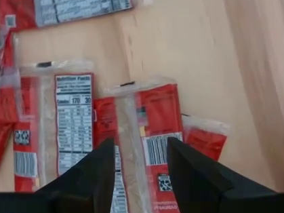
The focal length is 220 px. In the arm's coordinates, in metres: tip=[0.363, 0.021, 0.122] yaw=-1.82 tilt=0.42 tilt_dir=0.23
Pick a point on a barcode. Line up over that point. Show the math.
Barcode: pixel (157, 150)
Going straight down, the gripper lands at: (154, 128)
Gap right in the image: about 0.003 m
Gap up in the image: about -0.020 m
Image right, in the arm's axes = (cos(yaw), sin(yaw)) = (cos(-1.82), sin(-1.82)) = (-0.247, -0.969)
Image up, in the arm's axes = (-sin(yaw), cos(yaw)) = (0.969, -0.247)
Move = gap right * image right + gap up * image up = 0.003 * (-0.247, -0.969) + (-0.020) * (0.969, -0.247) = (-0.020, 0.002) m
New position = tip + move = (0.363, 0.021) + (-0.020, 0.002) = (0.343, 0.023) m
Length of the move = sqrt((-0.020)^2 + 0.002^2) = 0.02010 m
Already lined up (within 0.02 m)? 0.02010 >= 0.02, so no
